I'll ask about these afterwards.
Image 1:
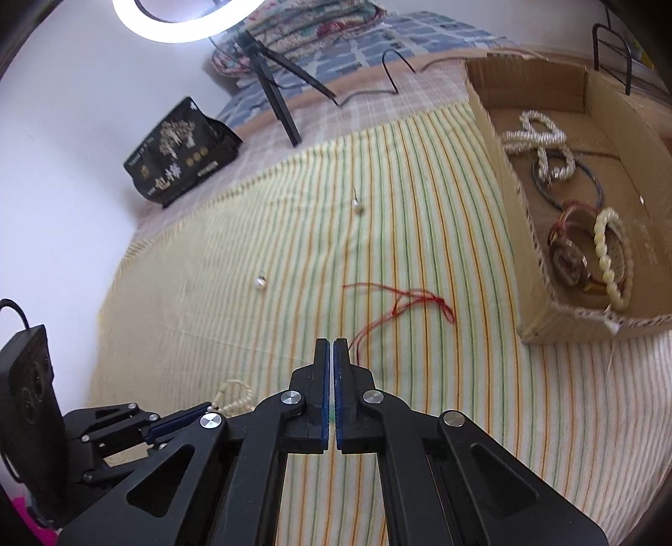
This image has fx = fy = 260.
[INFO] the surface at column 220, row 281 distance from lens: 25 centimetres
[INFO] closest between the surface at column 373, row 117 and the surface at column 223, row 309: the surface at column 223, row 309
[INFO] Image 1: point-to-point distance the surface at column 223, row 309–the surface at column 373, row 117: 28 centimetres
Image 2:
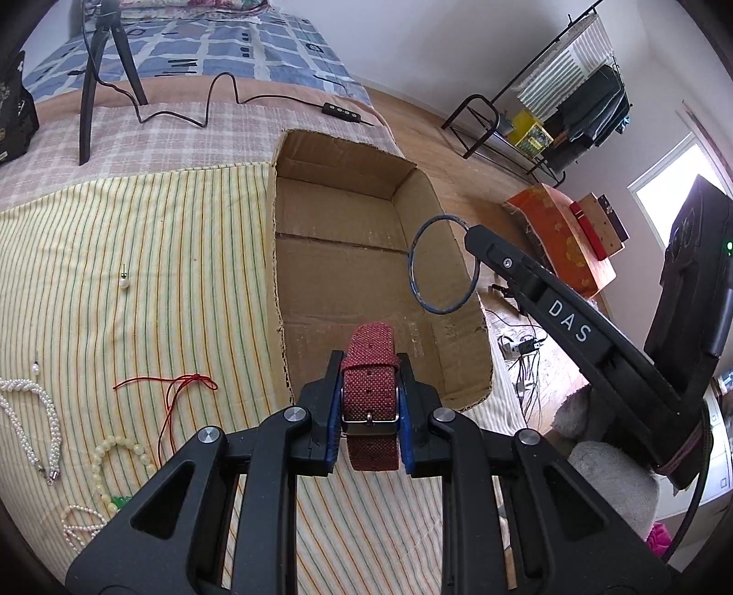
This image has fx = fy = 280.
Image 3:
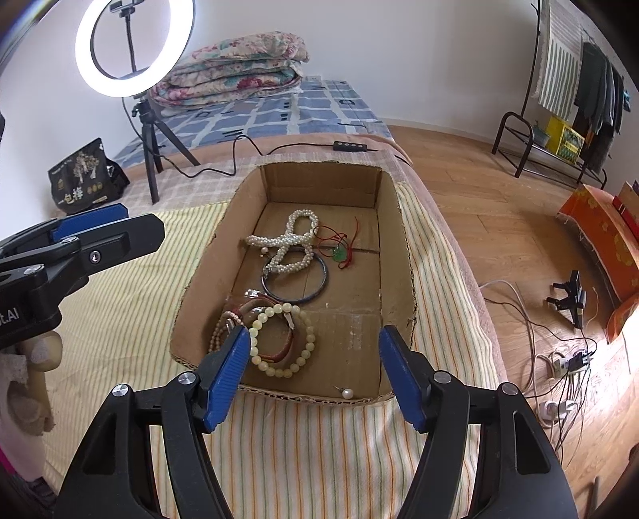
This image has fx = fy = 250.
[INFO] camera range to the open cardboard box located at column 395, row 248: 22 centimetres
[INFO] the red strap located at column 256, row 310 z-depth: 21 centimetres
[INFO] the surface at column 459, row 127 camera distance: 137 centimetres
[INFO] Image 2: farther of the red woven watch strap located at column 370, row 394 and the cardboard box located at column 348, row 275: the cardboard box
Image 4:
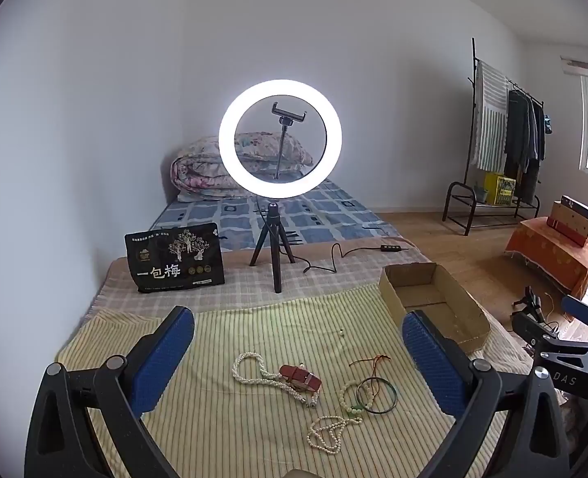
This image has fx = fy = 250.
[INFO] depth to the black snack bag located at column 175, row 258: 54 centimetres
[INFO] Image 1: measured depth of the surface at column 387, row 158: 22 centimetres
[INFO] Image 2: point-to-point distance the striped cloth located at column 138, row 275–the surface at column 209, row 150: 17 centimetres
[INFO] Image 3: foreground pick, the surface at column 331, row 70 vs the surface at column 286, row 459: the surface at column 286, row 459
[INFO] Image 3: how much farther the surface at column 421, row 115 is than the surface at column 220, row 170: 93 centimetres
